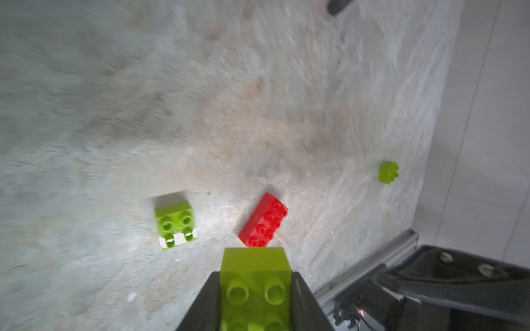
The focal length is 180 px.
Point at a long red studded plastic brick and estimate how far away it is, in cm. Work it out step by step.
Location: (264, 223)
Edge pixels: (251, 215), (275, 231)
Apparent span = √((275 − 251)² + (231 − 215)²) = 29 px
True span ≈ 3.5 cm
Depth = focal length × true span / apparent span = 180 × 3.5 / 29 = 21.7 cm
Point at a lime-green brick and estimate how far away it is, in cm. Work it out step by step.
Location: (256, 271)
Edge pixels: (221, 289), (290, 289)
Apparent span = 290 − 221 = 69 px
True span ≈ 3.0 cm
Depth = focal length × true span / apparent span = 180 × 3.0 / 69 = 7.8 cm
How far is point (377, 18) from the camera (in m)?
0.27
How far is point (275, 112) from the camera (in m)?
0.21
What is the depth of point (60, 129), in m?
0.13
